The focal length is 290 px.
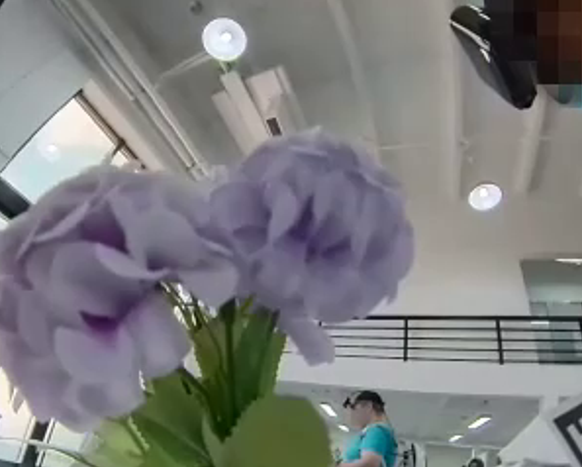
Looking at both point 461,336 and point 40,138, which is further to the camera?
point 461,336

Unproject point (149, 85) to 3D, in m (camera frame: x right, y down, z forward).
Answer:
(-1.845, -2.158, 3.849)

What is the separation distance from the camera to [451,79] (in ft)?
15.250

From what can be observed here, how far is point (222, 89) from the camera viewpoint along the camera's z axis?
5.016 meters

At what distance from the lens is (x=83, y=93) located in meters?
3.598

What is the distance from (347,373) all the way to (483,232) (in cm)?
406.3

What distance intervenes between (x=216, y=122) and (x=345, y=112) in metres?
2.304

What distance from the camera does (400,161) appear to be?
20.013 feet

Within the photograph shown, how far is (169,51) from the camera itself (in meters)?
4.505

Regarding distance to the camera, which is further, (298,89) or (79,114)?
(298,89)

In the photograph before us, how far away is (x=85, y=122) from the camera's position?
143.48 inches

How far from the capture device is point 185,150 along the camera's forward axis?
4.657 metres

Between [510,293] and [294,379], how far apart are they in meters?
4.309

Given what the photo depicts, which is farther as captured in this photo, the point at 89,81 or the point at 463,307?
the point at 463,307

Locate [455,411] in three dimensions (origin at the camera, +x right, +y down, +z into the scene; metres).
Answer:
(3.295, 3.130, 4.705)

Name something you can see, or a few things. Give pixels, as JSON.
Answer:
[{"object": "blooms", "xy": [204, 271]}]

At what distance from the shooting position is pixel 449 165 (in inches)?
232.91

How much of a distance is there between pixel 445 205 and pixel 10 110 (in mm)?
7593
